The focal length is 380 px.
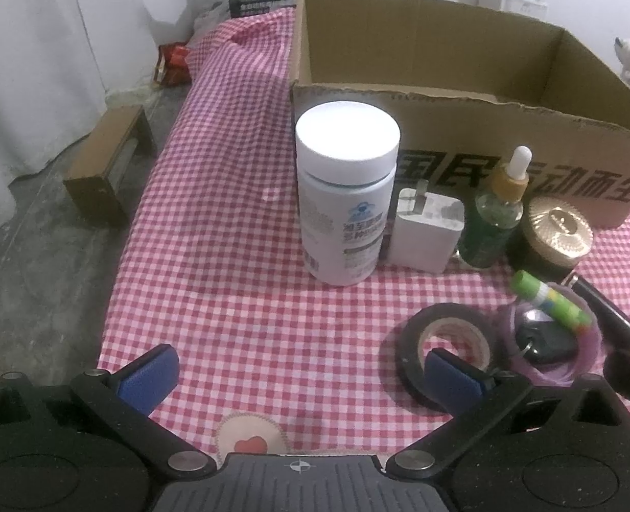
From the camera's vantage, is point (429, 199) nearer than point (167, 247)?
Yes

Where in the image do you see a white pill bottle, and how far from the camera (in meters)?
(344, 194), 0.179 meters

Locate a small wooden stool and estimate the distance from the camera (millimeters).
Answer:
[112, 164], 782 millimeters

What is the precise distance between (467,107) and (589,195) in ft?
0.48

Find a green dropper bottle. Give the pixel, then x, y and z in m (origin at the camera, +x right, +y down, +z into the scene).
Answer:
[500, 215], at (0.111, -0.024, 0.211)

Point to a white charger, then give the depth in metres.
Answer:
[426,230], 0.221 metres

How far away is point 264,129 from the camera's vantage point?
13.47 inches

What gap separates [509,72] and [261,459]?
458mm

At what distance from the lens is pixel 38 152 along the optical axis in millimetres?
977

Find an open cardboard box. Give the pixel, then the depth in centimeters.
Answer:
(454,128), 20.5 centimeters

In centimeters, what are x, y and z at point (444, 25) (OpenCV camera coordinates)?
(13.7, -24.0, 33.4)

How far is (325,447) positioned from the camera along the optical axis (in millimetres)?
185

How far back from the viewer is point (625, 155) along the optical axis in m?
0.20

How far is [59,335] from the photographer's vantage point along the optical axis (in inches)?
27.17

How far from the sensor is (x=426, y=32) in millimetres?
343

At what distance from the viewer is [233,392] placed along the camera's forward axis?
203 mm

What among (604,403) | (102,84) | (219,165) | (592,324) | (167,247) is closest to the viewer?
(604,403)

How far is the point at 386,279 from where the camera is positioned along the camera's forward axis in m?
0.25

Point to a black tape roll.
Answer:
(449,348)

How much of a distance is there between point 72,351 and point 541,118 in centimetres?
84.9

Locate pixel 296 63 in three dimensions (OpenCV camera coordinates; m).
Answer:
(-0.010, -0.112, 0.205)

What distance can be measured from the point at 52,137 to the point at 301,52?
117.4cm
